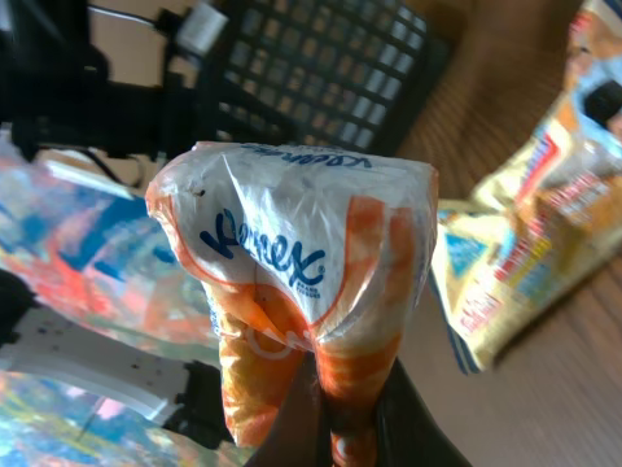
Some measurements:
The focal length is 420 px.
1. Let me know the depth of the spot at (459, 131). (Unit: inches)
16.8 in
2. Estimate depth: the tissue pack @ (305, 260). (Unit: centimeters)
7.4 cm
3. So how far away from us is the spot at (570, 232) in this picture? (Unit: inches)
8.4 in
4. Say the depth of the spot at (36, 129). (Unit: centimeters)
32.0 cm
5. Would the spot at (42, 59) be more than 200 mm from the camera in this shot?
Yes
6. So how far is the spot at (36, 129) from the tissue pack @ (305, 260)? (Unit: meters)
0.327 m
